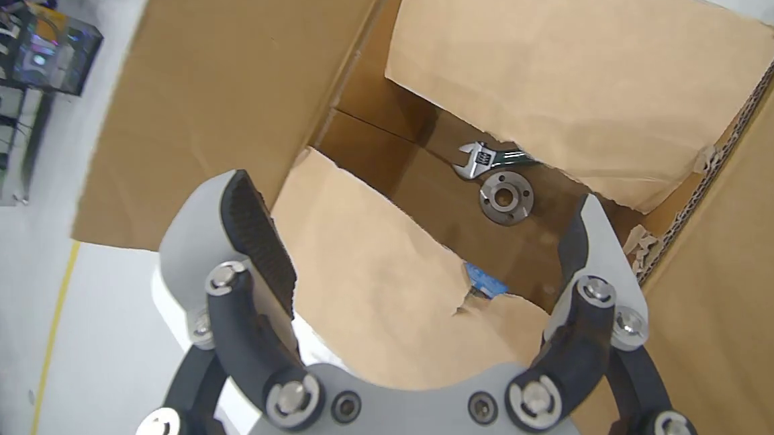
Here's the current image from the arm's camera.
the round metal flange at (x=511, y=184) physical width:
5.7 cm.
